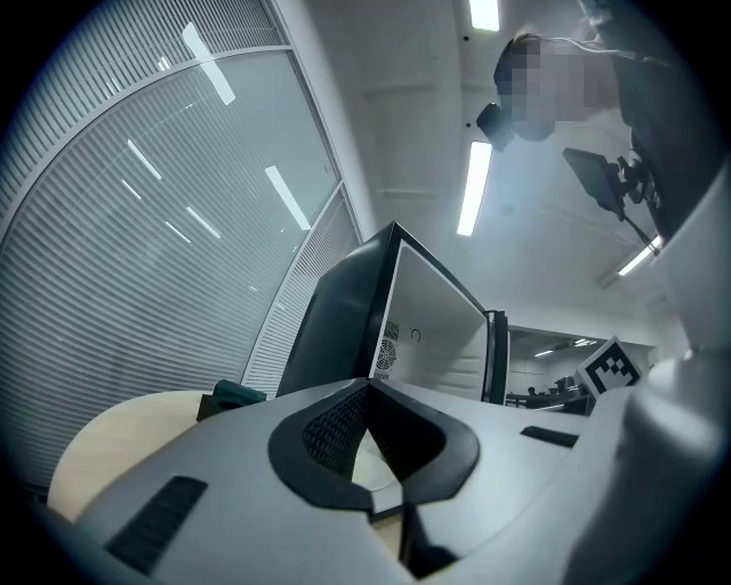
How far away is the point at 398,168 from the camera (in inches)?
76.87

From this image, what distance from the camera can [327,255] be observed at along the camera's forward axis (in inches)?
54.57

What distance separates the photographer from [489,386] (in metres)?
0.36

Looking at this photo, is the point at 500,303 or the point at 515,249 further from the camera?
the point at 500,303

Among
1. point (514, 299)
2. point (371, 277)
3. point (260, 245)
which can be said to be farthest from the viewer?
point (514, 299)

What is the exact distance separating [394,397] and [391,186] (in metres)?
2.65

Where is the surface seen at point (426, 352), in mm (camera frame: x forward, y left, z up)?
(542, -203, -190)

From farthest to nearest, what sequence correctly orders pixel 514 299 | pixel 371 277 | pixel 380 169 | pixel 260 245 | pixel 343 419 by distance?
pixel 514 299
pixel 380 169
pixel 260 245
pixel 371 277
pixel 343 419

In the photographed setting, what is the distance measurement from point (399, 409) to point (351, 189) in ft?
6.10

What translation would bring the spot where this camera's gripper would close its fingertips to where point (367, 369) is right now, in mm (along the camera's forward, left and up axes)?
(78, 6, -31)

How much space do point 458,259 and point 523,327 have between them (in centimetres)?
186.2

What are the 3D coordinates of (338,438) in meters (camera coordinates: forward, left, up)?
(0.074, 0.014, -0.074)

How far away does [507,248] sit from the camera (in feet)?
6.90

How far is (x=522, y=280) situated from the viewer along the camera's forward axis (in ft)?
7.72

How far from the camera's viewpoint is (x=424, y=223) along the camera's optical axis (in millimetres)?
2441

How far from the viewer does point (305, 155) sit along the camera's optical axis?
3.050 feet

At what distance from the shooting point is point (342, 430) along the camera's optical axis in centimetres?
7.8

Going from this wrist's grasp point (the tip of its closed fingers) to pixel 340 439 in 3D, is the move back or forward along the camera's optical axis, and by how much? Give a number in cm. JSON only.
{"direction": "back", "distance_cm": 3.4}

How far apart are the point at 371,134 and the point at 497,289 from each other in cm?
313.6

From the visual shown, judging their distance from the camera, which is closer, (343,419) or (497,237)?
(343,419)

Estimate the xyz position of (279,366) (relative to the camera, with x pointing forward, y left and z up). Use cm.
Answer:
(97.5, 54.0, -44.5)

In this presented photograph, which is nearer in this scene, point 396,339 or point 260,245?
point 396,339

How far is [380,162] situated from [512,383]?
19.359ft

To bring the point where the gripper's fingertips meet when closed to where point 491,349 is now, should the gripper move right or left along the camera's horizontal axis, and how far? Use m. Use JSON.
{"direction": "right", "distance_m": 0.340}

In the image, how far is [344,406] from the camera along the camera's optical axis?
0.08m

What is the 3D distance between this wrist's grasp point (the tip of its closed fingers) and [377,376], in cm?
36.5

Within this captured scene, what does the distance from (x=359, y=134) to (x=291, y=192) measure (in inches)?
53.62
